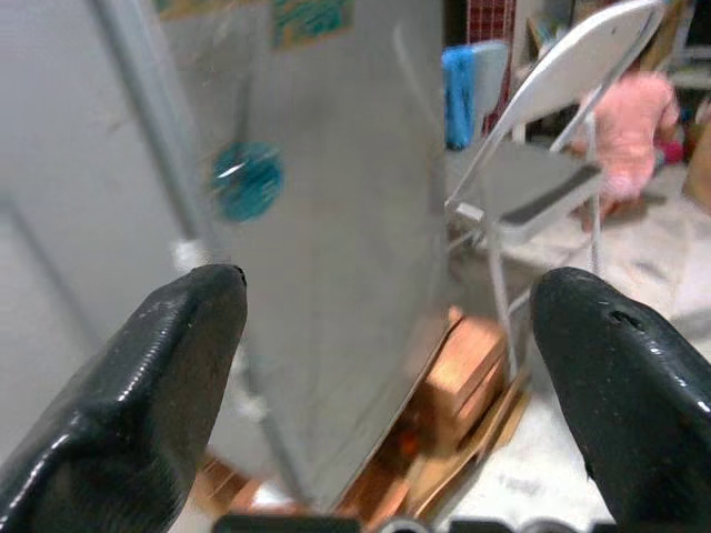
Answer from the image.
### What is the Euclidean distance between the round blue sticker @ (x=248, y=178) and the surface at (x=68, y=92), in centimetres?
14.6 cm

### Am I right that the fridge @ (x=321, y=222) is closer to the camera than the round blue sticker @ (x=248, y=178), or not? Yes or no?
no

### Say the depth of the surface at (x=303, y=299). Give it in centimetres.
49.2 cm

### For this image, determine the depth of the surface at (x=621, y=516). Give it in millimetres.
71 mm

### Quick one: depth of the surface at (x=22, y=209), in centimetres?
59.7 cm

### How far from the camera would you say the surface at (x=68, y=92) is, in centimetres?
34.4 cm

